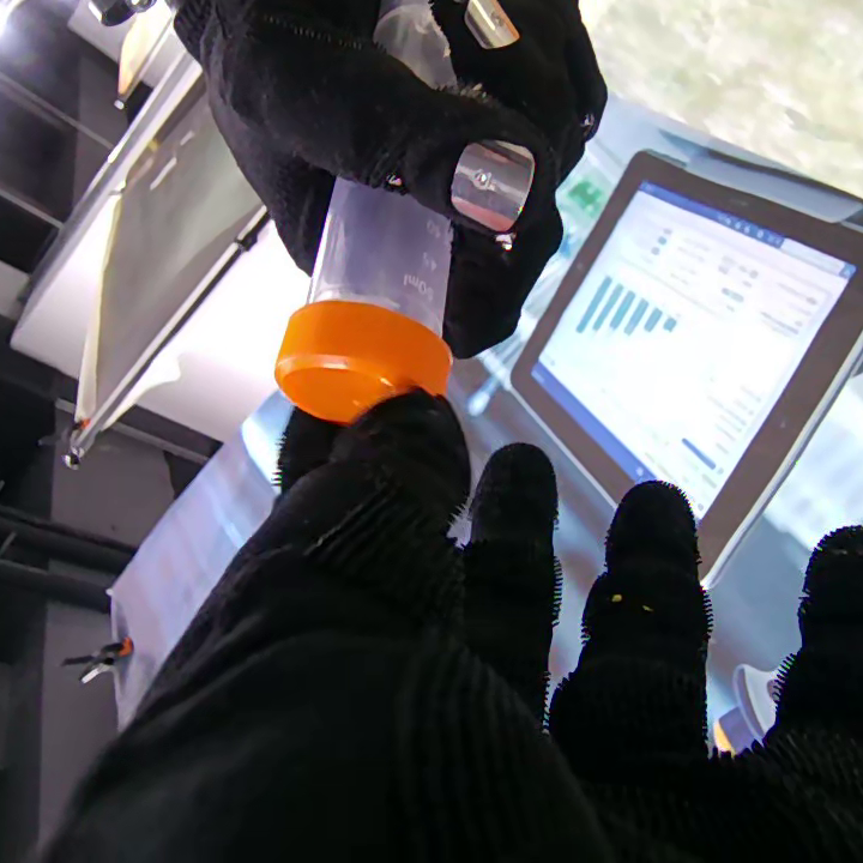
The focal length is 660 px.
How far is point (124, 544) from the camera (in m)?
2.743
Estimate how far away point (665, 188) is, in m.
0.854
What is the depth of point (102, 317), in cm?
176.0
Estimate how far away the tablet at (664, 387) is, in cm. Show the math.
True size: about 37.5 cm
Edges: (601, 488), (780, 205)
Apparent size = sqrt((780 - 601)^2 + (488 - 205)^2) = 335 px
Distance = focal length * true size / apparent size = 660 * 37.5 / 335 = 73.9 cm
